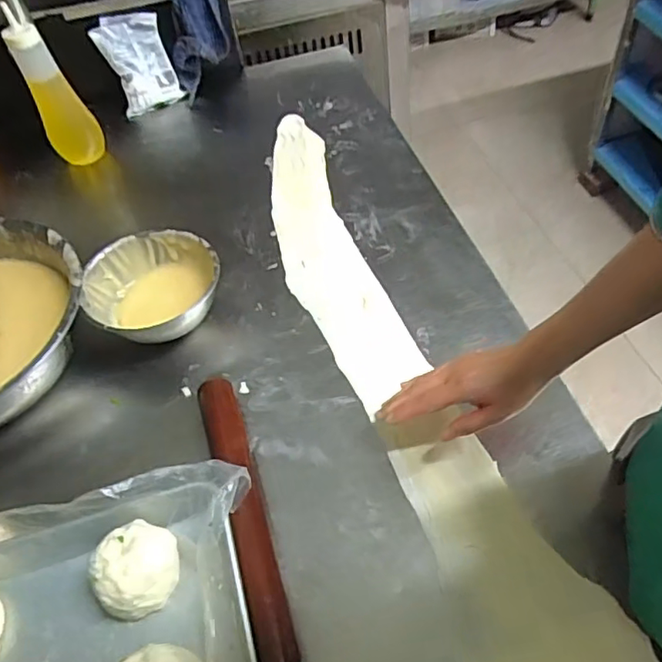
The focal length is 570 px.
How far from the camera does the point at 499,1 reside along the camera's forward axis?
8.281 ft

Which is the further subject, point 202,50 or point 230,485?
point 202,50

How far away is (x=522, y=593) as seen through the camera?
1.600 feet

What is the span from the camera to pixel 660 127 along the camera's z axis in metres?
1.727

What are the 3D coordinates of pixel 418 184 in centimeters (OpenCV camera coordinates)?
(13.5, -22.0, 88.0)

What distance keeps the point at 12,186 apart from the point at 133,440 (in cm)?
58.4

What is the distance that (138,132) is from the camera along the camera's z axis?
108.1 cm

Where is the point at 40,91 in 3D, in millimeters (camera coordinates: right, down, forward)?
(-435, -357, 948)

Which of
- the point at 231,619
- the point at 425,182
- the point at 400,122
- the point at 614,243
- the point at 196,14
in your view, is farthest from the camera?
the point at 614,243

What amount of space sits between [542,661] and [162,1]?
109.8cm

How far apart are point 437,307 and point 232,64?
0.657m

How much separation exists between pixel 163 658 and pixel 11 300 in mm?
494

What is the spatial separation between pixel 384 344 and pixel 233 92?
2.118ft

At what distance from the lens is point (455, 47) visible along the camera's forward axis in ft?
8.602

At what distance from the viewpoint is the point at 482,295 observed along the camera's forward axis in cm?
72.5

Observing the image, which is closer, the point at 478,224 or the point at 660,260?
the point at 660,260

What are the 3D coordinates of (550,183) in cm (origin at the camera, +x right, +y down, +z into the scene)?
(80.2, -53.0, 205.6)

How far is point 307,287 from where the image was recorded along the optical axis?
2.531ft

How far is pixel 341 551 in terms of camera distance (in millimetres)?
542

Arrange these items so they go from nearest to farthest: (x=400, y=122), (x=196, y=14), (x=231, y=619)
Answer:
(x=231, y=619) < (x=196, y=14) < (x=400, y=122)

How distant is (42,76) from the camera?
0.939 m

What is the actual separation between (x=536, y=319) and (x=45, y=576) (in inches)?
56.31

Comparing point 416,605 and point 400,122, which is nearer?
point 416,605
